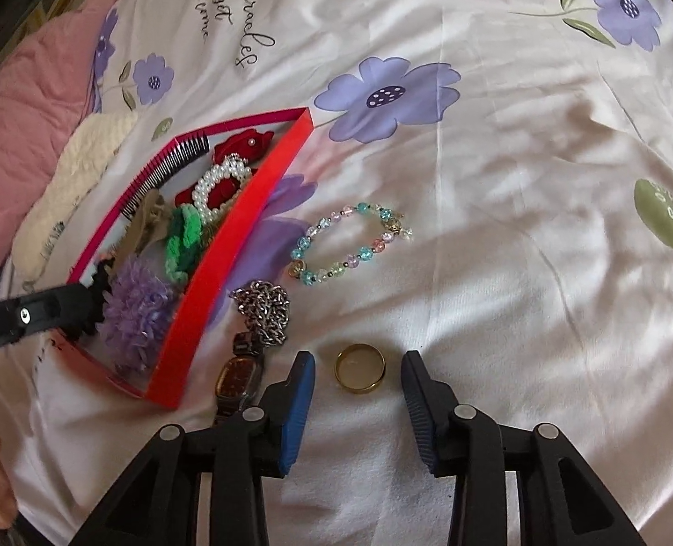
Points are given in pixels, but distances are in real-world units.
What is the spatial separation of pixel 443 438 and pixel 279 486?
0.236 feet

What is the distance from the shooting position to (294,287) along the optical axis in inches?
6.56

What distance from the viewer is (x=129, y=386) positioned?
136 millimetres

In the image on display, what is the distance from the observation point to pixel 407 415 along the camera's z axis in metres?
0.100

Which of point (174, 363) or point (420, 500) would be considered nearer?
point (420, 500)

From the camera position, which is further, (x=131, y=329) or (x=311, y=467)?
(x=131, y=329)

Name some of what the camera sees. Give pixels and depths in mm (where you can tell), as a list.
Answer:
- pink blanket (31, 81)
- cream cloth (83, 161)
- silver chain (266, 310)
- pastel bead bracelet (349, 244)
- watch (237, 377): 144 mm
- gold ring (359, 367)

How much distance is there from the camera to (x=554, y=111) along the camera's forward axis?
18.5cm

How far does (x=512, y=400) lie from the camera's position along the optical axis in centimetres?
9.1

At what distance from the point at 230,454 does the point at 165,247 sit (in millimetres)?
211

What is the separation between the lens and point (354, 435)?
0.101 metres

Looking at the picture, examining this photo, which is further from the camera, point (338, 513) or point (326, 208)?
point (326, 208)

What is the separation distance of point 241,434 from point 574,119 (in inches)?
13.02

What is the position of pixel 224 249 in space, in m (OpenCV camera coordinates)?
(-0.073, -0.016, 0.178)

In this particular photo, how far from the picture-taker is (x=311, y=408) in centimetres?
11.6

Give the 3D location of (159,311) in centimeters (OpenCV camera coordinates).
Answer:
(-11.2, 2.3, 15.6)

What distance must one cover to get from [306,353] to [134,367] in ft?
0.418

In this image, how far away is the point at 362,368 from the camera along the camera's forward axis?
0.397 ft
